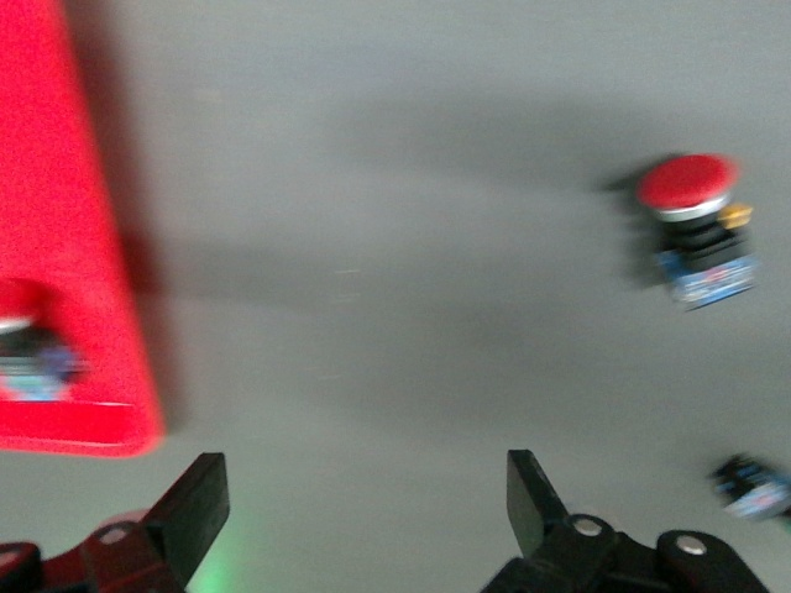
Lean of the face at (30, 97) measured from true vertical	88°
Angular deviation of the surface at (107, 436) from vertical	30°
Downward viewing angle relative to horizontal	58°
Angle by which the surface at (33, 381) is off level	8°
